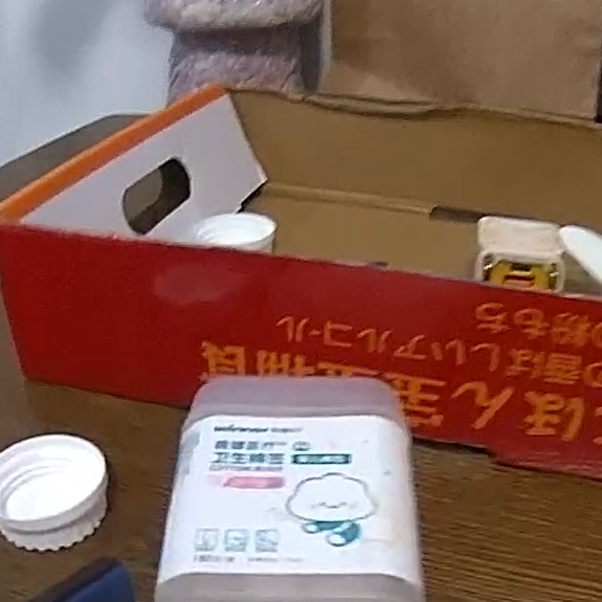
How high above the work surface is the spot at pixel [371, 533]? approximately 4.4 cm
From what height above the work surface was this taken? approximately 17.2 cm
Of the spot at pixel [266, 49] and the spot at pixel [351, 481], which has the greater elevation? the spot at pixel [266, 49]
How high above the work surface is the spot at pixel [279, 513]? approximately 4.4 cm
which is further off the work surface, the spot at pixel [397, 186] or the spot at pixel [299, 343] the spot at pixel [299, 343]
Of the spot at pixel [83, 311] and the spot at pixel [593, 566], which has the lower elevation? the spot at pixel [593, 566]
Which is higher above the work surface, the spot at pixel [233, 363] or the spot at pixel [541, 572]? the spot at pixel [233, 363]
